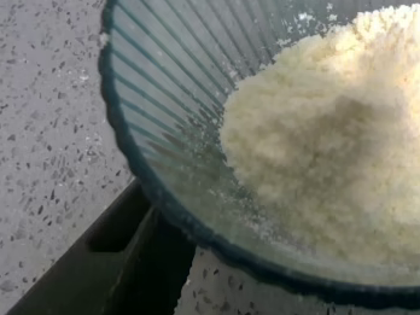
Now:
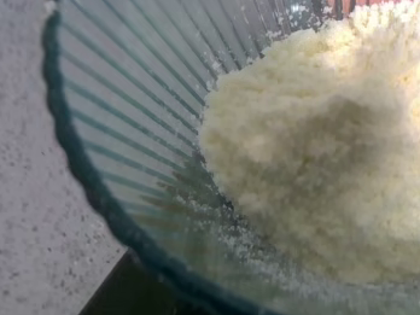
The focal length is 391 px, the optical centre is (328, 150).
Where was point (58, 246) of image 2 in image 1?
[40, 162]
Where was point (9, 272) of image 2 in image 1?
out of view
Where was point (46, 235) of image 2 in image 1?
[26, 147]
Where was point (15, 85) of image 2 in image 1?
out of view
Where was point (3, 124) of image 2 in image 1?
out of view
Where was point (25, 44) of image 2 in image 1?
out of view
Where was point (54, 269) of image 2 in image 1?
[32, 191]
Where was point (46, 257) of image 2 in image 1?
[23, 175]
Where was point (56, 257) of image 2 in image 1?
[35, 176]
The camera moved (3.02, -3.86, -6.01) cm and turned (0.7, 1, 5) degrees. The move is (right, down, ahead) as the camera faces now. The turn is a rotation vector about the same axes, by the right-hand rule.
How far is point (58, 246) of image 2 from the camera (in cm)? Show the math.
Match in image 1: (40, 162)
Lens distortion: small
With the camera's turn undone = (40, 162) rotated by (-0.7, -1, -5) degrees = (31, 193)
Shift in y = 193 - 246 = -53 px
Pixels from centre = 193 - 150 = 43 px
Depth = (focal length · move down - pixels from centre · move ahead) / shift = (391 · (-3.86) - 43 · (-6.01)) / (-53) = (-1509.26 - (-258.43)) / (-53) = -1250.83 / (-53) = 23.6 cm
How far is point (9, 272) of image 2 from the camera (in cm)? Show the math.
Match in image 1: out of view, so can't triangulate
Depth by eye ≈ 22.8 cm
